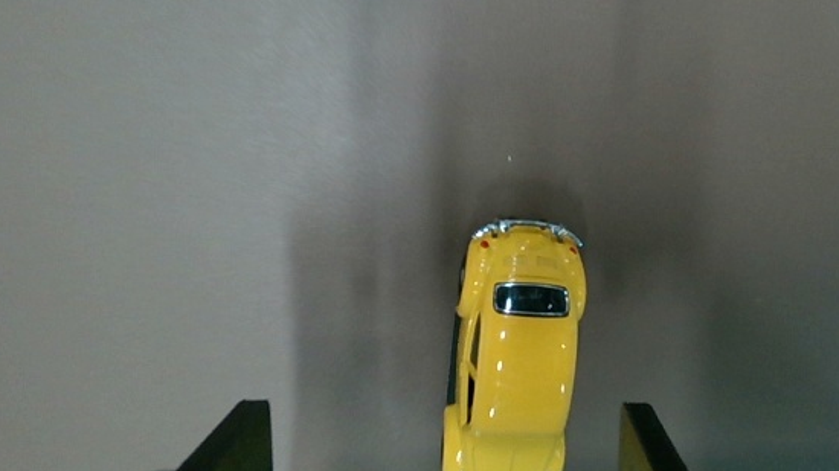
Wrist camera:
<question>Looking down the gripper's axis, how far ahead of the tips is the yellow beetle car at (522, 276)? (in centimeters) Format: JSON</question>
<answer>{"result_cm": 3.3}</answer>
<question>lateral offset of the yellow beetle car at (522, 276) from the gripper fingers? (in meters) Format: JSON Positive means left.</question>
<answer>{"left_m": -0.022}</answer>
